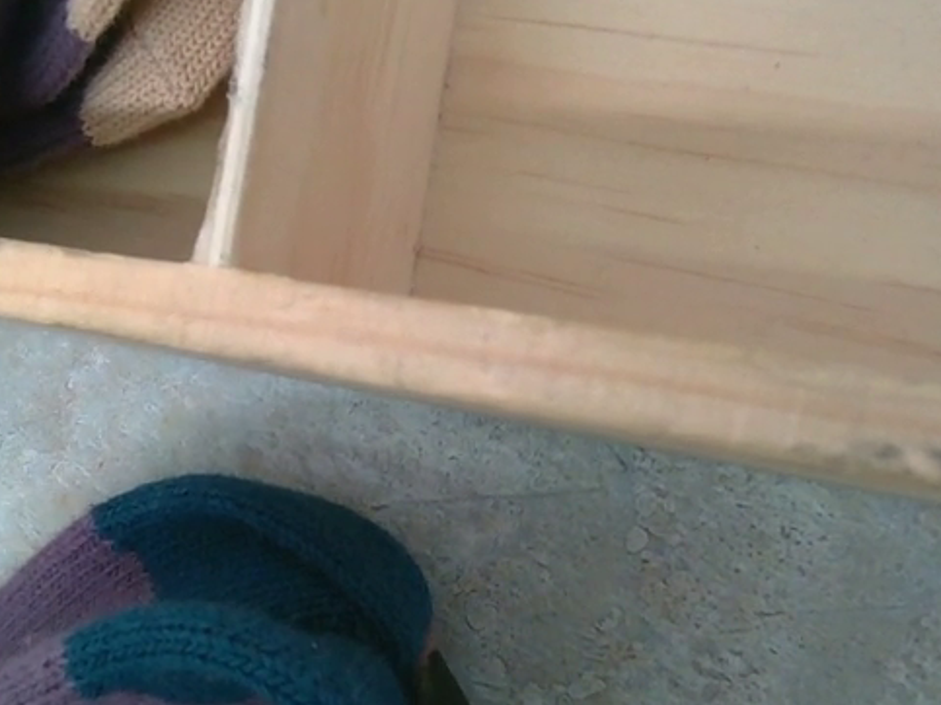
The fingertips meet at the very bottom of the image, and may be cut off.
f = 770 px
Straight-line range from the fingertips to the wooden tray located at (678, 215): 7 cm.
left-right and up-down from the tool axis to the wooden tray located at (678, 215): 3 cm right; 5 cm up.
